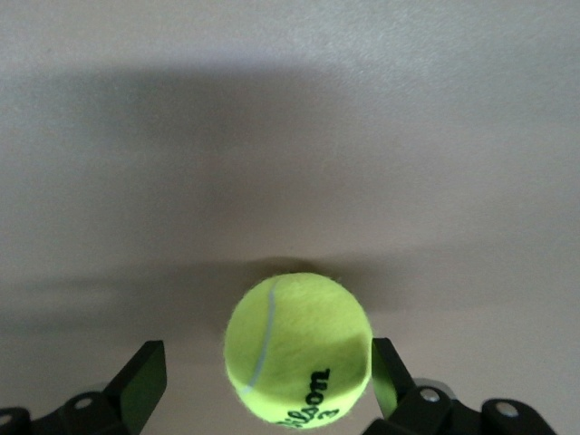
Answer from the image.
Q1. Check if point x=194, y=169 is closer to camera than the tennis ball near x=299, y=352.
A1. no

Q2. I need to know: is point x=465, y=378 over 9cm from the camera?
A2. yes

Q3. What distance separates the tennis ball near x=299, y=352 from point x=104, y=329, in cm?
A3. Around 11.8cm, point to point.

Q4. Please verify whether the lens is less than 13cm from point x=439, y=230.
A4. no

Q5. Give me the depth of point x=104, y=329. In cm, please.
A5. Roughly 18.6cm.

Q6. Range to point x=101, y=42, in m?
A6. That's 0.138m.

